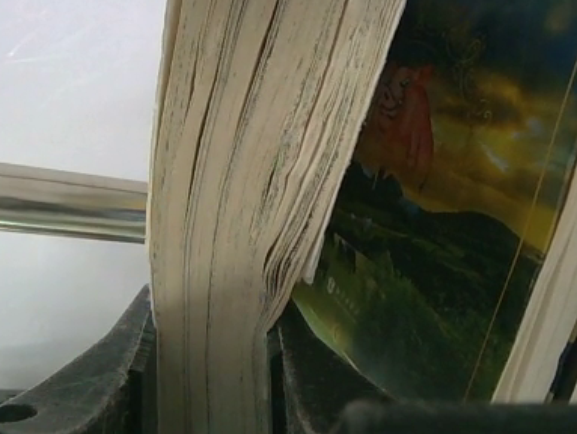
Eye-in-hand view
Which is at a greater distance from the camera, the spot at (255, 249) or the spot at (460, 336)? the spot at (460, 336)
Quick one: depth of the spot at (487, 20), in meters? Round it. 0.13 metres
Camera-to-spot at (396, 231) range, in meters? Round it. 0.16 metres
